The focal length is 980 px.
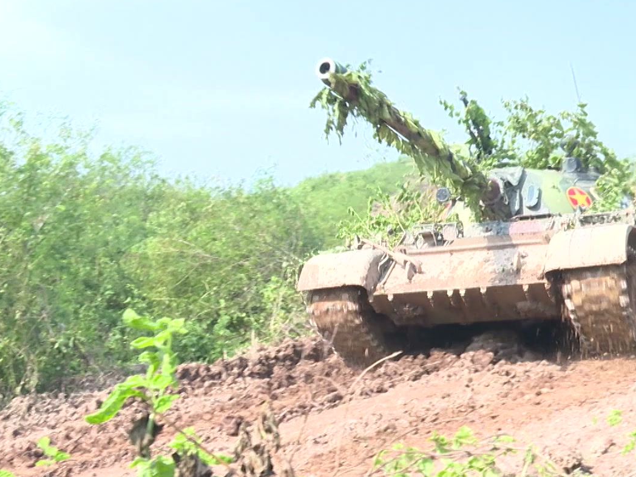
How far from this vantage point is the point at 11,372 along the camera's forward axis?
10541mm

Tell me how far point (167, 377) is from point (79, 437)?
5.80 meters

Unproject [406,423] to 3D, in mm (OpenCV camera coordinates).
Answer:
(576, 1202, 6316)

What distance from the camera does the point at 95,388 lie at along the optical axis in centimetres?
1068

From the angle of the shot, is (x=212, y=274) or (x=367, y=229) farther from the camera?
(x=212, y=274)

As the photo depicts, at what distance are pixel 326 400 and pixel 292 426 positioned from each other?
79 cm

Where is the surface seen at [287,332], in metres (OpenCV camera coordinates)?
(-0.36, 1.15, 12.05)

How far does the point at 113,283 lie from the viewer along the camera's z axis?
13305 millimetres

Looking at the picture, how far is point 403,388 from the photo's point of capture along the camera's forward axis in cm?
782

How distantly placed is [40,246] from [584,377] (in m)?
6.47

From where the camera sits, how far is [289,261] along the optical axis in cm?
1361

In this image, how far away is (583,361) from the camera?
8.08 m

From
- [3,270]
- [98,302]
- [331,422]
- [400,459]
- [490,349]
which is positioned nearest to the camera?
[400,459]

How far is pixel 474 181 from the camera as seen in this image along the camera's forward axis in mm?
8891

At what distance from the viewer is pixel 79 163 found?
40.6 ft

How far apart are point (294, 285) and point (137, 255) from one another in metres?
2.21

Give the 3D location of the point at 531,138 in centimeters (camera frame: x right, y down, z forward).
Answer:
(250, -117, 1139)

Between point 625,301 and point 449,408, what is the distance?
70.6 inches

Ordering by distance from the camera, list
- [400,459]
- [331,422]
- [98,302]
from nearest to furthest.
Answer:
[400,459] → [331,422] → [98,302]

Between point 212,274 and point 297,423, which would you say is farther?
point 212,274

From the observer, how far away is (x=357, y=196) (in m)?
26.0

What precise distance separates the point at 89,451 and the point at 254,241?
6730mm
